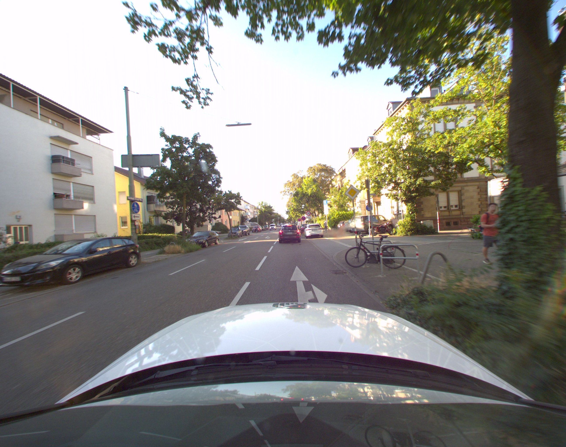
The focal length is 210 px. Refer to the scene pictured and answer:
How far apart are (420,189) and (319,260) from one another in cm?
1536

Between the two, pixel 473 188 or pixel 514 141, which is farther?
pixel 473 188

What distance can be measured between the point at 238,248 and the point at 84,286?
8.63 meters

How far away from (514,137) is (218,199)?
27.1 meters

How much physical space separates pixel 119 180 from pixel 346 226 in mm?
29861

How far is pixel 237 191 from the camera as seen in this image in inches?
1226

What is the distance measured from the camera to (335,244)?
558 inches

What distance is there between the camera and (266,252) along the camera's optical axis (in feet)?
37.5

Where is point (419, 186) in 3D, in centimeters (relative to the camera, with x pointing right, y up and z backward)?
(1078, 291, -1726)

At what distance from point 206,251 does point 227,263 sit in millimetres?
6958

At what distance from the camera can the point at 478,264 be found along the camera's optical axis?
7.67 ft

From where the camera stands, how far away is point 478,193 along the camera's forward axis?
69.0 feet

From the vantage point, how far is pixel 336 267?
7349 mm

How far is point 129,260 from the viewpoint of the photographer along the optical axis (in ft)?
31.3

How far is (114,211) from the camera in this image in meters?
22.9

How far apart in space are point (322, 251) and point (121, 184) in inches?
1129

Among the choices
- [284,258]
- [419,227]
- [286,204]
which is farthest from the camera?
[286,204]

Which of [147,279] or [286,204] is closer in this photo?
[147,279]

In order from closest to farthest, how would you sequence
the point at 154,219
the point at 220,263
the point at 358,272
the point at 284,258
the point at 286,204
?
the point at 358,272
the point at 220,263
the point at 284,258
the point at 154,219
the point at 286,204

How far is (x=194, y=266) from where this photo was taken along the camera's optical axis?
28.3 feet

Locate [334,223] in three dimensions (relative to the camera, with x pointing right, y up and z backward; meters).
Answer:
(7.31, -0.16, -32.31)

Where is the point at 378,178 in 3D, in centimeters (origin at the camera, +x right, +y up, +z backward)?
(806, 383, -1862)

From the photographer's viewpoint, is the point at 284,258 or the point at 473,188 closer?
the point at 284,258
